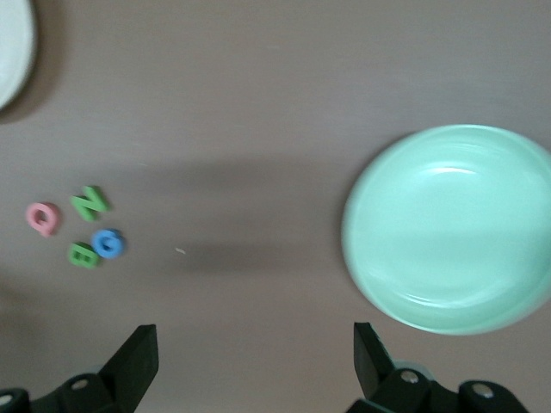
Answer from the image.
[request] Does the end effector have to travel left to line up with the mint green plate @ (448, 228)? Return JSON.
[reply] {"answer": false}
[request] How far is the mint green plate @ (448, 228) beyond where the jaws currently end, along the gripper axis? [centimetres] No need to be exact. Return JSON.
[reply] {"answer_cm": 16}
